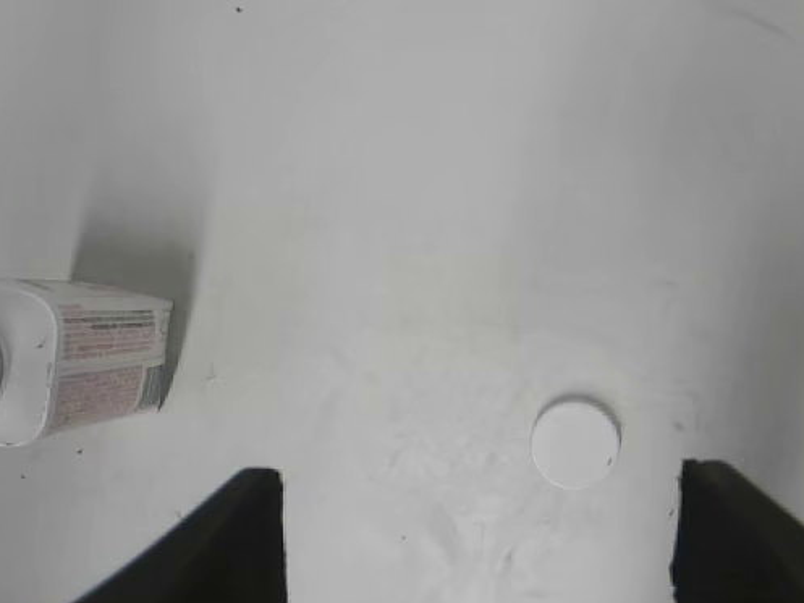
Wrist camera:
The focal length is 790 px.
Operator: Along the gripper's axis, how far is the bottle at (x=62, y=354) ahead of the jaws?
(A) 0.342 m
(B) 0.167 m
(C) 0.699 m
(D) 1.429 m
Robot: B
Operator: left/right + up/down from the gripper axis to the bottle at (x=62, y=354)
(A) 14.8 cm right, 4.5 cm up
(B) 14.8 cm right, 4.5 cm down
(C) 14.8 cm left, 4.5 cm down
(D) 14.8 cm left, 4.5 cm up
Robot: C
